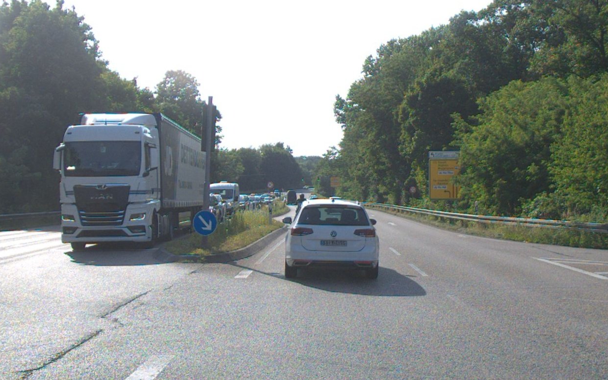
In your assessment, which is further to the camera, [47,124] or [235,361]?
[47,124]

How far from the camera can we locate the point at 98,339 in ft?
27.5

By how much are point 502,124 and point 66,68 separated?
30.7 meters

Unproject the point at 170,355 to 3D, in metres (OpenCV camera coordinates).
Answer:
(-1.28, 1.51, 7.64)

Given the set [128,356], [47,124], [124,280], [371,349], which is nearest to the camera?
[128,356]

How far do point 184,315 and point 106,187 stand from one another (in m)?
13.1

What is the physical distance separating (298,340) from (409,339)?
121 cm

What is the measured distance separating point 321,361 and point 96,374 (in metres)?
2.01

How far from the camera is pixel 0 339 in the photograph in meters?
8.41

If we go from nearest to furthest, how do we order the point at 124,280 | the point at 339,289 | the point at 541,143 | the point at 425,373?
the point at 425,373 < the point at 339,289 < the point at 124,280 < the point at 541,143

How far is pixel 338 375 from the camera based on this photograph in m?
6.82

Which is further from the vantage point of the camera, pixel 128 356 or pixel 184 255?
pixel 184 255

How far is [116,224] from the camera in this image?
2259cm

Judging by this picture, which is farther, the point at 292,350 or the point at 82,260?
the point at 82,260

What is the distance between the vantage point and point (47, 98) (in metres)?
55.8

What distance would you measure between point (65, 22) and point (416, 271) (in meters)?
47.1

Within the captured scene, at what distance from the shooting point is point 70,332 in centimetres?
886

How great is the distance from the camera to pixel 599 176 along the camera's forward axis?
3443cm

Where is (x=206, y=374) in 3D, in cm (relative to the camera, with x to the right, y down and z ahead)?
(-83, 150, 675)

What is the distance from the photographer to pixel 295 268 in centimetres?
1418

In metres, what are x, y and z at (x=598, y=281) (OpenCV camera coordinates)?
(5.68, 1.67, 15.07)

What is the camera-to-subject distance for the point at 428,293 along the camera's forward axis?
41.1ft

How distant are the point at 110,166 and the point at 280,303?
41.3 feet
